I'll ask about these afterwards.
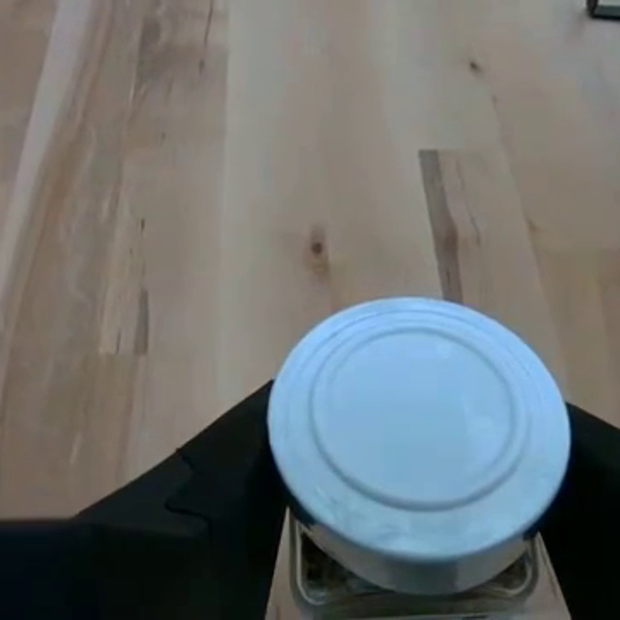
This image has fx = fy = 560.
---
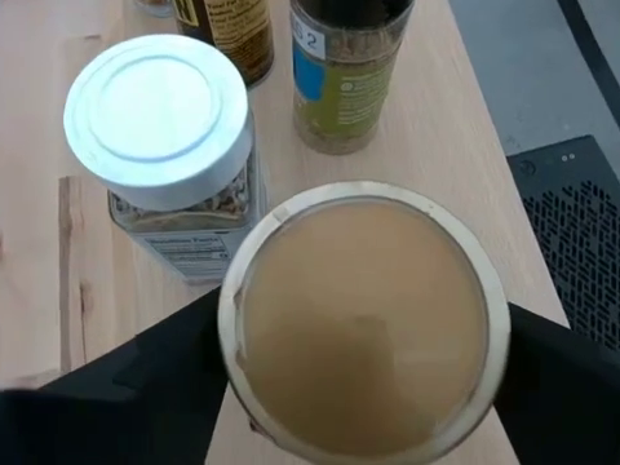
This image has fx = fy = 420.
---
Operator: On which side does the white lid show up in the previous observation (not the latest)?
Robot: right
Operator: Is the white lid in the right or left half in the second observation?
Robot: left
